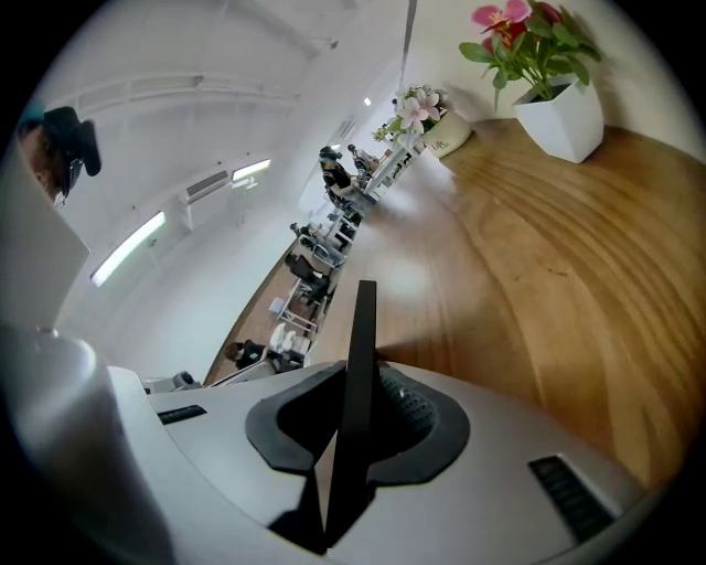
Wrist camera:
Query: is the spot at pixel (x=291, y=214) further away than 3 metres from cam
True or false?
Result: True.
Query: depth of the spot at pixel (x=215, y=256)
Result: 2.78 metres.
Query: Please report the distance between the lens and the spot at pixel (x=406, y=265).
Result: 0.24 metres.
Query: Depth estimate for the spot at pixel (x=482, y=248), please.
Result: 0.14 metres.
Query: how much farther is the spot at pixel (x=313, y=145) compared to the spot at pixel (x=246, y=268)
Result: 0.51 metres.
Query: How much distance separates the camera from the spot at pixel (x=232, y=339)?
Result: 2.35 metres.
